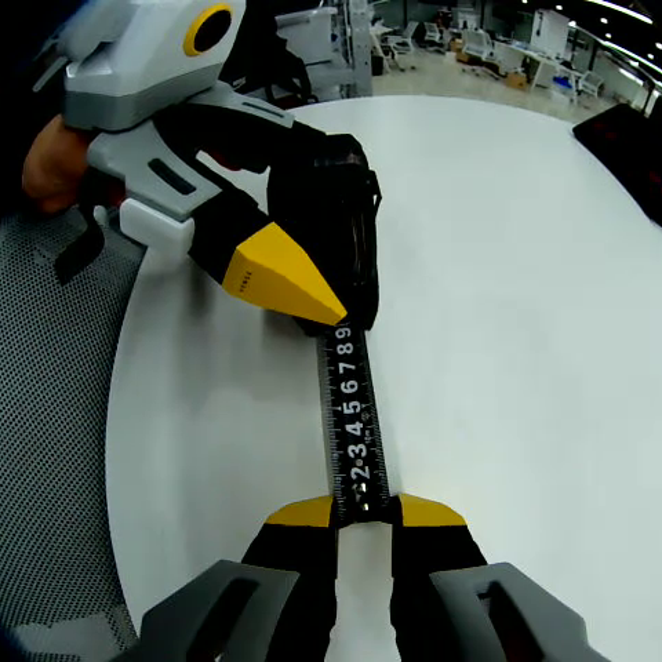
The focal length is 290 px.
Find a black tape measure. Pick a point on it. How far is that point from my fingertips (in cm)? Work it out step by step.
Where the fingertips would meet: at (374, 482), depth ≈ 12.5 cm
Black tape measure: at (360, 490), depth ≈ 10.7 cm
Forward = object depth - fingertip depth = 10.7 - 12.5 = -1.8 cm
Right of the fingertips ≈ -0.6 cm
Down from the fingertips ≈ -0.6 cm
Straight-line distance = √(forward² + right² + down²) = √((-1.8)² + (-0.6)² + (-0.6)²) = 2.0 cm
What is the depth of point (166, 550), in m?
0.112
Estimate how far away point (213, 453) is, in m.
0.137
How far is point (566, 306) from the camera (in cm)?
16.2
